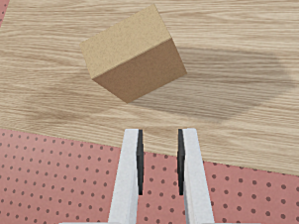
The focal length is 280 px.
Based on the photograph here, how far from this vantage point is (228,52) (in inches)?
12.16

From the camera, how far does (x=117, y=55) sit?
0.793 ft

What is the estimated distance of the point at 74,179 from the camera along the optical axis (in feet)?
1.078

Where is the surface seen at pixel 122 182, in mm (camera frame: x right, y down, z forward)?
(-8, 21, 85)

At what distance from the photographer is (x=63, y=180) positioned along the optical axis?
332 millimetres

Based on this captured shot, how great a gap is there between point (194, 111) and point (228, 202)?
0.097 m

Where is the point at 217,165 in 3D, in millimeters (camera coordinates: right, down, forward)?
(69, 55, 288)

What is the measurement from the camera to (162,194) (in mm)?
298

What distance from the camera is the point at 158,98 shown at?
12.61 inches

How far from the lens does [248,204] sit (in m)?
0.274

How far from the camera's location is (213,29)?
320 mm

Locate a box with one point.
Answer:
[134, 55]
